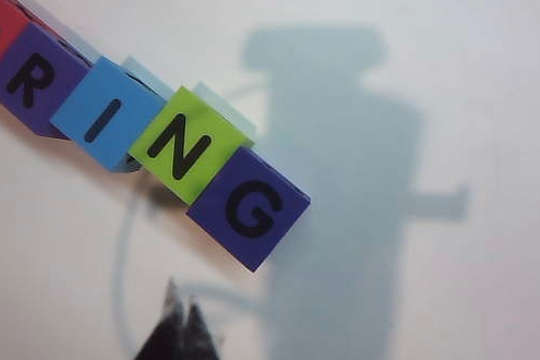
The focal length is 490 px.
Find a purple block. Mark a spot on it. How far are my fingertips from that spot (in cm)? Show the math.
Where the fingertips would meet: pixel (183, 313), depth: about 9.6 cm
Purple block: pixel (249, 206), depth: about 27.3 cm
Forward = object depth - fingertip depth = 27.3 - 9.6 = 17.7 cm
Right of the fingertips: about 2.0 cm
Down from the fingertips: about 1.0 cm
Distance = sqrt(forward^2 + right^2 + down^2) = sqrt(17.7^2 + 2.0^2 + 1.0^2) = 17.8 cm
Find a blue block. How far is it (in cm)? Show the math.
Location: (110, 108)
Opposite edges: (87, 152), (142, 83)
Size in the image = sqrt((142 - 87)^2 + (152 - 83)^2) = 88 px
Physical size: about 5.1 cm
Depth = focal length * physical size / size in the image = 490 * 5.1 / 88 = 28.4 cm
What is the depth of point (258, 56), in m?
0.33
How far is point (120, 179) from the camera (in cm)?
33.9
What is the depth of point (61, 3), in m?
0.36
